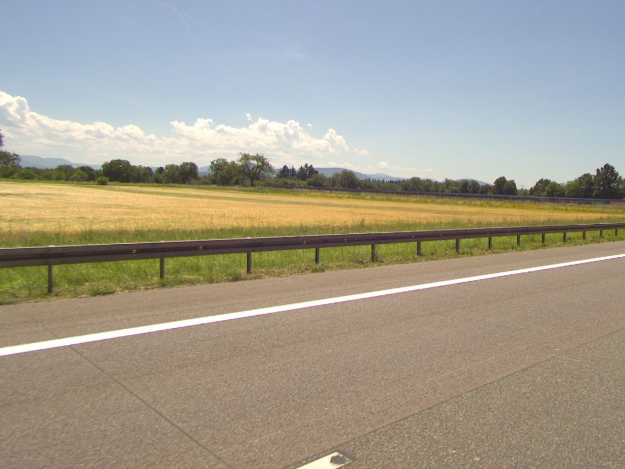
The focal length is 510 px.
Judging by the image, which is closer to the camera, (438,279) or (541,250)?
(438,279)

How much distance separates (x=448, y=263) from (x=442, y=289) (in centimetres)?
395

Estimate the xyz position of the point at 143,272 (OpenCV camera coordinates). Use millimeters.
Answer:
(-3781, 809, 11779)

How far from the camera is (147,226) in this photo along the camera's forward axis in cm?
1980

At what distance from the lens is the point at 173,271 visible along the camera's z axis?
36.1 feet

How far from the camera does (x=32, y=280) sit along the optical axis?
10.5 meters

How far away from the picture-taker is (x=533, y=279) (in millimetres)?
10086

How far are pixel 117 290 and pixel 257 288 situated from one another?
2319 millimetres

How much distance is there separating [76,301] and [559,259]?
1192 cm

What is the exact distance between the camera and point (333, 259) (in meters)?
14.4

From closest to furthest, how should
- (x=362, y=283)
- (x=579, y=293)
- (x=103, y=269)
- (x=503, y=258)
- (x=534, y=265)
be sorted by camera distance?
(x=579, y=293)
(x=362, y=283)
(x=103, y=269)
(x=534, y=265)
(x=503, y=258)

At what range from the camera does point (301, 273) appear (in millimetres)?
10920

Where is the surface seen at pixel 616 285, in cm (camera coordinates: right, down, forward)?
(565, 91, 936)

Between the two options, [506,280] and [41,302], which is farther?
[506,280]

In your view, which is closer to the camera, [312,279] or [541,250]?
[312,279]

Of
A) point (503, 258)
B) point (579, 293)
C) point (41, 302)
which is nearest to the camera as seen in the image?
point (41, 302)

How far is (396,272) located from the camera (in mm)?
11212

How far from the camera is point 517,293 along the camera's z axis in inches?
338

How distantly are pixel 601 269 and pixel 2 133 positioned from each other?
73853 mm

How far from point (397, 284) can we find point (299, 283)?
5.96ft

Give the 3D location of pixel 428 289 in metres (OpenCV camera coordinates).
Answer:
(2.05, 0.92, 8.99)

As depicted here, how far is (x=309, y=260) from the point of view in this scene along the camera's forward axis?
13.8 metres

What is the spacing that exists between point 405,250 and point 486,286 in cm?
795
